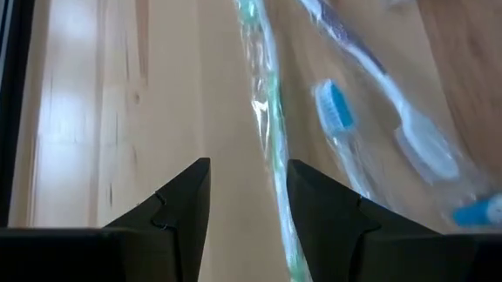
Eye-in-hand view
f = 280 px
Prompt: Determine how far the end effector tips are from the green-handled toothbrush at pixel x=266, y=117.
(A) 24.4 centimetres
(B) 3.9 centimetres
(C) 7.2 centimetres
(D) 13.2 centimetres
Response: (C)

